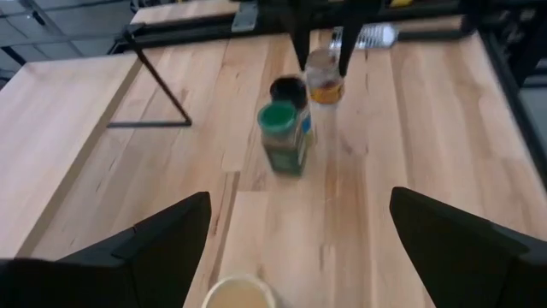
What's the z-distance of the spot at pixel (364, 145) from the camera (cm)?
Depth: 38.5 cm.
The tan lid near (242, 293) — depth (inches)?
8.3 in or so.
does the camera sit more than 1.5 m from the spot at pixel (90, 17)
yep
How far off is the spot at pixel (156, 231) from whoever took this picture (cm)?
Maybe 7.1 cm.
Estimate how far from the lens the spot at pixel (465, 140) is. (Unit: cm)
Looks like 36.0 cm.
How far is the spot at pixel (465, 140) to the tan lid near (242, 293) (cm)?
About 33.7 cm apart.
